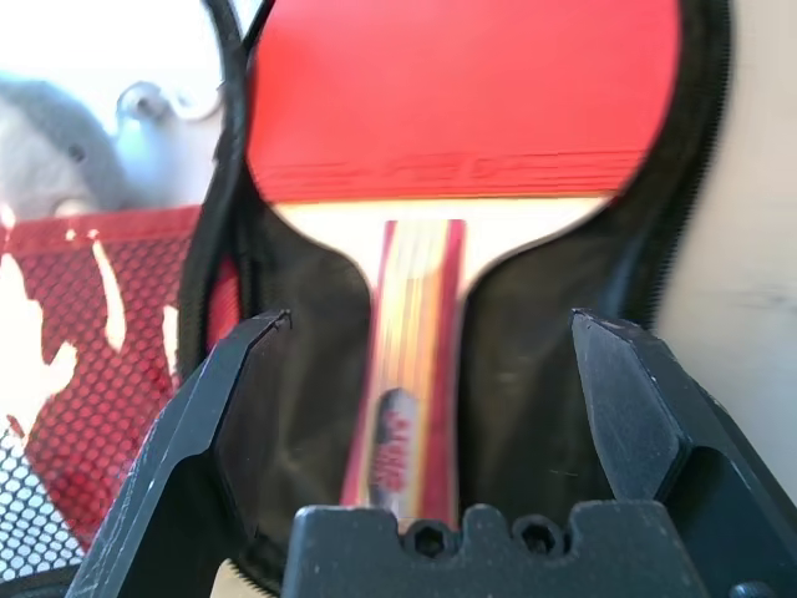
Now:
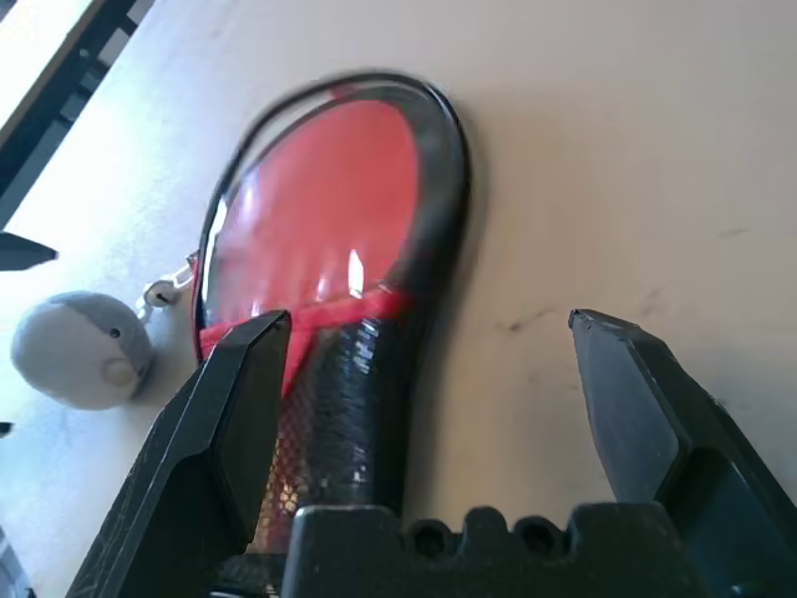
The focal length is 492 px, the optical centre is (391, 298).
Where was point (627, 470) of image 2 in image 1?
on the gripper
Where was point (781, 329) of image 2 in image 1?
out of view
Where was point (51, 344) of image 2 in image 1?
out of view
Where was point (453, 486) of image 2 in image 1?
hidden
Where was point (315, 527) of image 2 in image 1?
on the gripper
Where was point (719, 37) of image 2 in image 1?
out of view
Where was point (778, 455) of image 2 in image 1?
out of view
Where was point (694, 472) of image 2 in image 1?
on the gripper
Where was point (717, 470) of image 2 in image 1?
on the gripper
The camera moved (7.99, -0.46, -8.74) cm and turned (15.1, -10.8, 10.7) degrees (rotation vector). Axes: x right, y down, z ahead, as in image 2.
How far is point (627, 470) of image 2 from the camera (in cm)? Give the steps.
Match in image 1: it moves with the camera, so can't triangulate
Estimated depth: about 9.2 cm
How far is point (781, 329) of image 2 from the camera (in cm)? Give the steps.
Match in image 1: out of view, so can't triangulate
Estimated depth: about 15.0 cm
